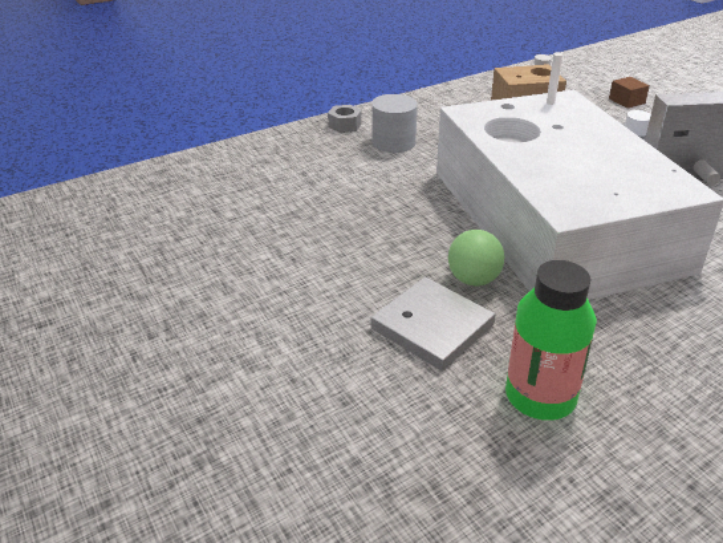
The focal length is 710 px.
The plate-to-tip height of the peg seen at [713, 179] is 2.6 cm.
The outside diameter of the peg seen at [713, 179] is 1.3 cm.
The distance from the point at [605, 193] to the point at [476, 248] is 10.6 cm.
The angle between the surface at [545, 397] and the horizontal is 90 degrees.
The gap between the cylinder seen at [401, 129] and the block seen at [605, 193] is 5.3 cm.
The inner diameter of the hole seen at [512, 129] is 4.9 cm.
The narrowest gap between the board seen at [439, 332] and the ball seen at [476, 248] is 1.3 cm.
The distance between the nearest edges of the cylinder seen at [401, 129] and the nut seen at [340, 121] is 2.4 cm.
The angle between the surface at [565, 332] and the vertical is 28 degrees.
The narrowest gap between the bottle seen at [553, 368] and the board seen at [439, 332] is 3.6 cm.
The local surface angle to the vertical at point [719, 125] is 0 degrees.
